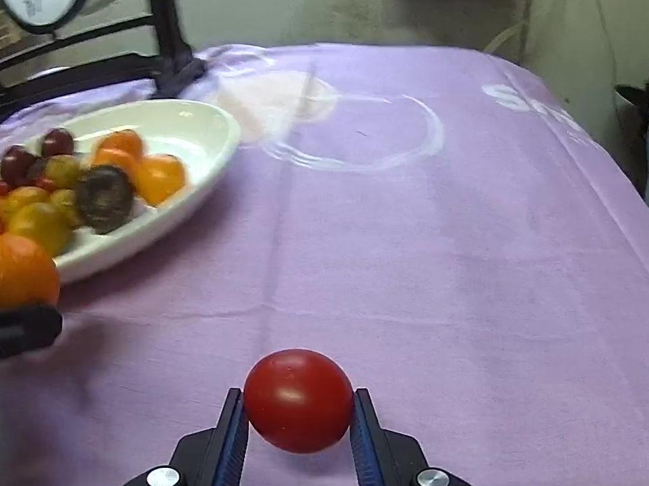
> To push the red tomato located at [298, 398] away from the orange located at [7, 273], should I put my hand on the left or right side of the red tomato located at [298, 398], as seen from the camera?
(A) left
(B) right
(A)
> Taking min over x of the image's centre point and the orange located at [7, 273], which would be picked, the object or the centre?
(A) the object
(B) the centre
(A)
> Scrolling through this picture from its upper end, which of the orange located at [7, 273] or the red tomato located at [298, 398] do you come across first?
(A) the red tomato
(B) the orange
(B)
